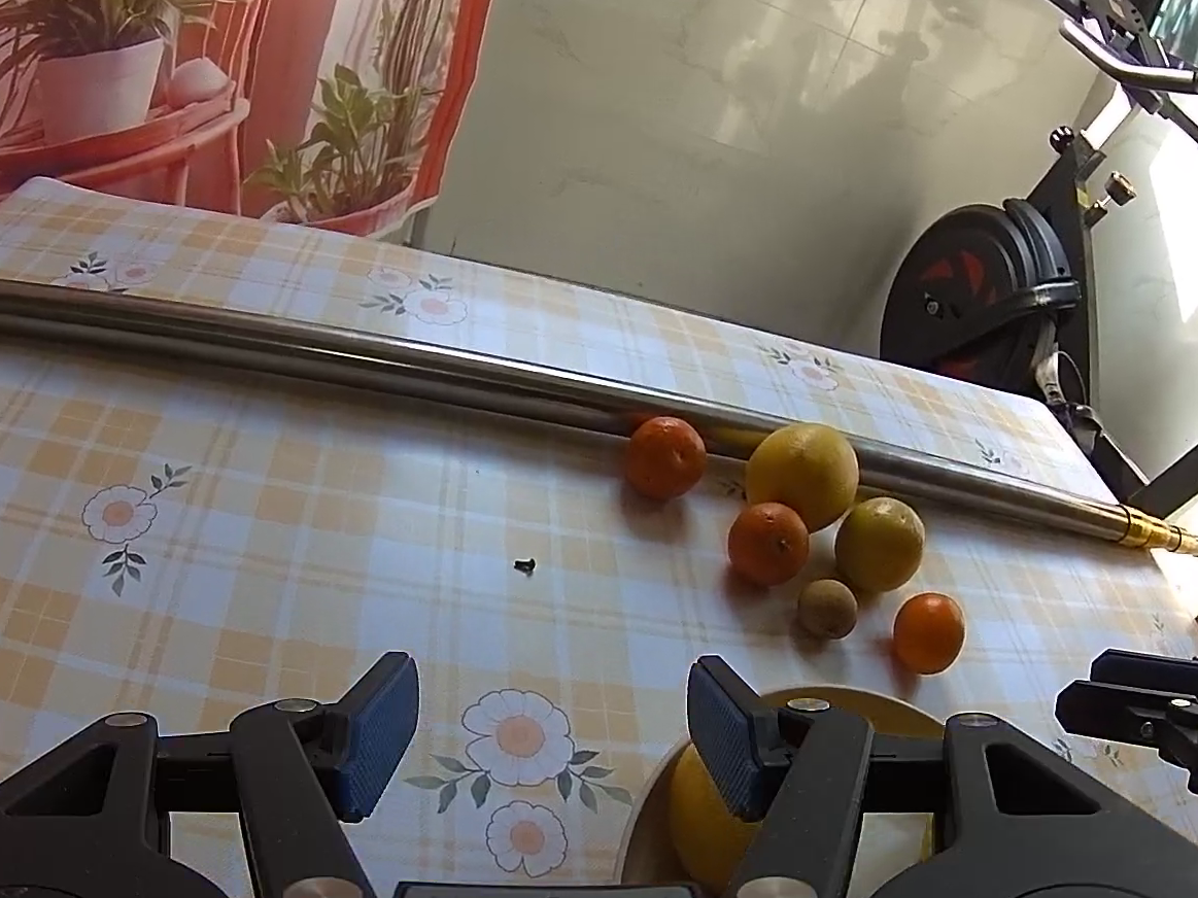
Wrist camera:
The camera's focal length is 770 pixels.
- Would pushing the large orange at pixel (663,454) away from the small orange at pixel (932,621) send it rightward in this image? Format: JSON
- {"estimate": "no"}
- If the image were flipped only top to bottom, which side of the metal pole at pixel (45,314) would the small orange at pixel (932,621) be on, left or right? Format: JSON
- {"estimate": "right"}
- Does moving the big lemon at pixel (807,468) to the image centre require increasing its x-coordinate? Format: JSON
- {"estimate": "no"}
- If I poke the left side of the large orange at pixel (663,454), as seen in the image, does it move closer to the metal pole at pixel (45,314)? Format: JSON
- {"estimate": "no"}
